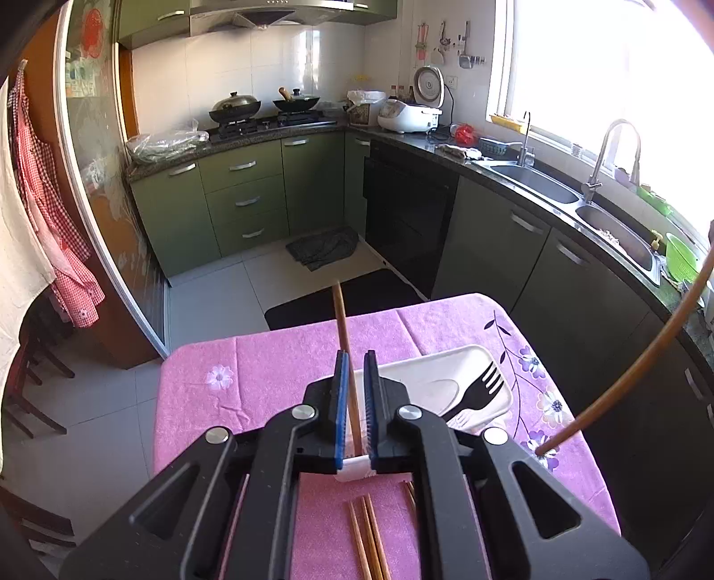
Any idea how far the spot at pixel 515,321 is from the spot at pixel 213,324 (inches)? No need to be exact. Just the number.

56

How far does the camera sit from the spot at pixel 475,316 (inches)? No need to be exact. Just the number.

17

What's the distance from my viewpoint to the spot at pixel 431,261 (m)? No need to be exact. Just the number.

1.22

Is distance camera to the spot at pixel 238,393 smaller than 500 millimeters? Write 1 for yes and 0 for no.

1

